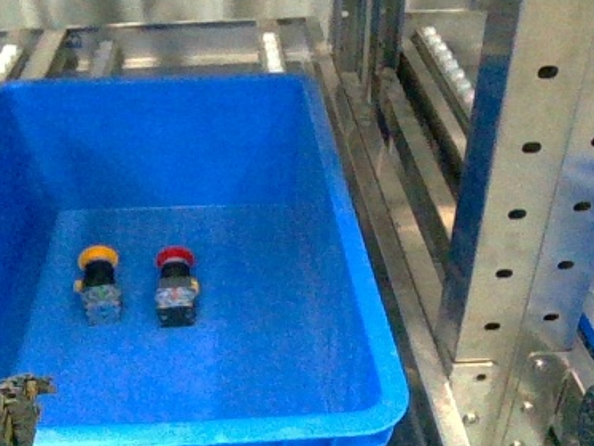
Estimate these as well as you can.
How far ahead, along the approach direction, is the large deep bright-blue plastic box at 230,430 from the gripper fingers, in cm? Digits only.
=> 16.1
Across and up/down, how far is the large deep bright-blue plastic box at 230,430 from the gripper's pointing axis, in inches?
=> left by 0.8, down by 6.6
